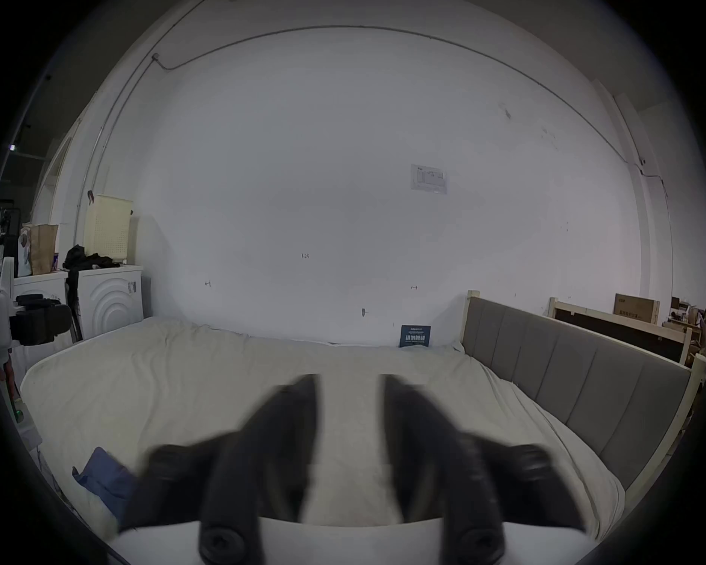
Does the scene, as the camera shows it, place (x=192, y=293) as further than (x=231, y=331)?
Yes

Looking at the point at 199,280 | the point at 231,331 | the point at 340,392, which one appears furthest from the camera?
the point at 199,280

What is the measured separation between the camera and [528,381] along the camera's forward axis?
50.8 centimetres

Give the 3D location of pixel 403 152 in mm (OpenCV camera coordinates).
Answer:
(295, -772, 1093)

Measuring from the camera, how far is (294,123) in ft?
3.51

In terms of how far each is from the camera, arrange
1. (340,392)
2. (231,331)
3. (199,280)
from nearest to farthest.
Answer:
(340,392) → (231,331) → (199,280)

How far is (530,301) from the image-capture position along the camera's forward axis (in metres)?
1.16

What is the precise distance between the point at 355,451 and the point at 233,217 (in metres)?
1.30

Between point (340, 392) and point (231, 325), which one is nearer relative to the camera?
point (340, 392)

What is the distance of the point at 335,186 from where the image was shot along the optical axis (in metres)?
1.11

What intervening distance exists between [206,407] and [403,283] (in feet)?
3.45

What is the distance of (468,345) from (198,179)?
6.418 feet

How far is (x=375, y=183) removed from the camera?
1.11 m

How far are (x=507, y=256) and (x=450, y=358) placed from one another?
784 millimetres

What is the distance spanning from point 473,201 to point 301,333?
4.264ft

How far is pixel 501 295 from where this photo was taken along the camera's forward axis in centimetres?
115.8

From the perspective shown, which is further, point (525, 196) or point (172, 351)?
point (525, 196)

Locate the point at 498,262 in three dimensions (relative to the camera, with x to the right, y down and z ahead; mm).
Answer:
(917, -129, 1143)

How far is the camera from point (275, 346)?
97.8cm

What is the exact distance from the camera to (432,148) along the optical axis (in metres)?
1.09

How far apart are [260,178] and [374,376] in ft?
3.99

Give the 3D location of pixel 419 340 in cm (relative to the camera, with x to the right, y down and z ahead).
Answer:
(38.5, 33.9, 117.4)

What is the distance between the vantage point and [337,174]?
1.11 metres
